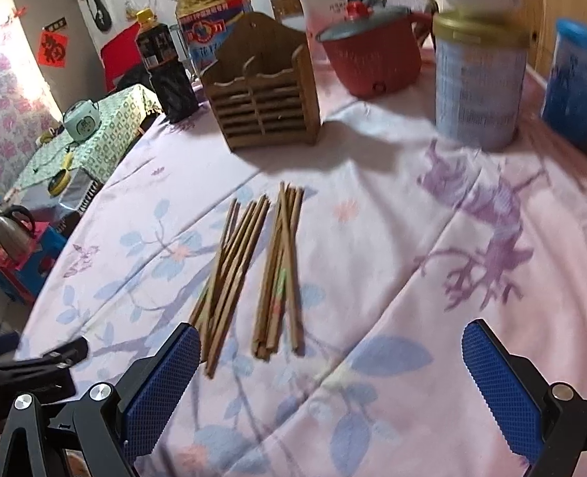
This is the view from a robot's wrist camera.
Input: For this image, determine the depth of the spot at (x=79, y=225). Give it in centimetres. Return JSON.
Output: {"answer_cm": 46.6}
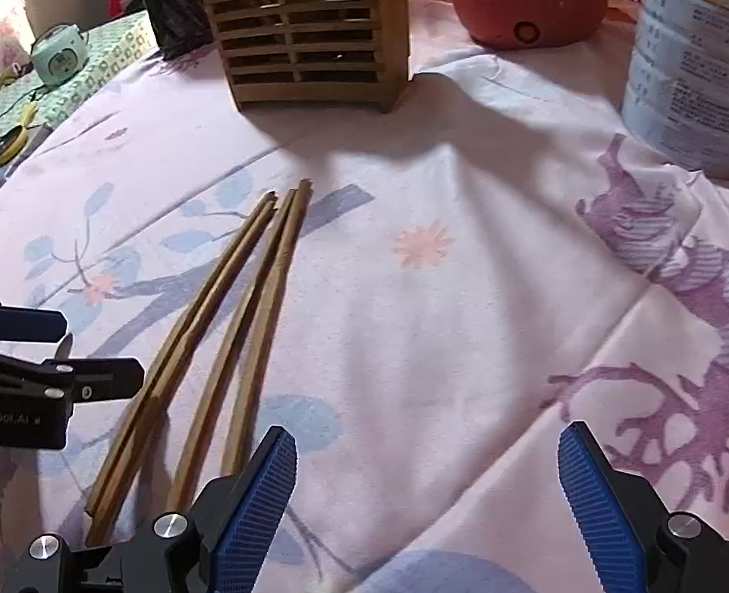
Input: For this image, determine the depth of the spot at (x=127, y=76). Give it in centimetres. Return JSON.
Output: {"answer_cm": 49.2}
